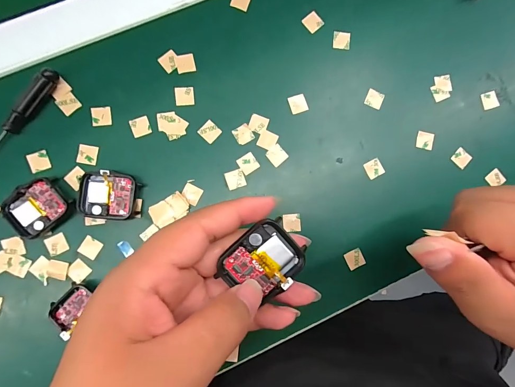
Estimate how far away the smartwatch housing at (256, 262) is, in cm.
16.8
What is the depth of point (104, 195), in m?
0.238
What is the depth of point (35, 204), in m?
0.233
